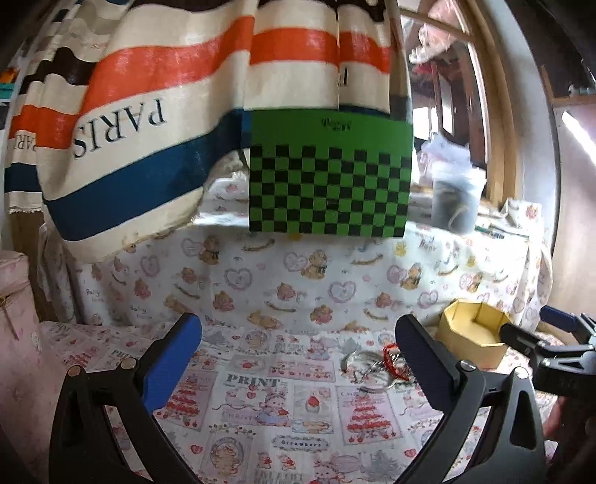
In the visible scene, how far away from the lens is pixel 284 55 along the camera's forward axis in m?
0.25

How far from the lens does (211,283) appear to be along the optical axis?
286mm

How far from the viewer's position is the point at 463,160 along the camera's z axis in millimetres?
414

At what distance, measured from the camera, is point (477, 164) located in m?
0.45

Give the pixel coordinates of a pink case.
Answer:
(15, 317)

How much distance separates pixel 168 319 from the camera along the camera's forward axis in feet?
0.99

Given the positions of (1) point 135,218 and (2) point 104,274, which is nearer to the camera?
(1) point 135,218

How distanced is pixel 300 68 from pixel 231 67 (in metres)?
0.12

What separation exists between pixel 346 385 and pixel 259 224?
19.6cm

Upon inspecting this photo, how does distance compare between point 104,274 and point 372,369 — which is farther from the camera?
point 104,274

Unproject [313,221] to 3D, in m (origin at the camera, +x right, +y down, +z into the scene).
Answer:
(0.018, -0.029, 0.240)

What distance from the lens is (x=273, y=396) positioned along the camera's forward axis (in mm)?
186

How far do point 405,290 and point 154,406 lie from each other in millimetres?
305

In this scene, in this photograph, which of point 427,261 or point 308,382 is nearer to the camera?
point 308,382

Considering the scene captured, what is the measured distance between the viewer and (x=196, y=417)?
150 mm

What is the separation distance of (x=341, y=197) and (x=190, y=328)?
190mm

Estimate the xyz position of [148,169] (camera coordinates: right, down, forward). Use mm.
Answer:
(-172, -93, 214)

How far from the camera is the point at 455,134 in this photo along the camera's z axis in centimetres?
80.2
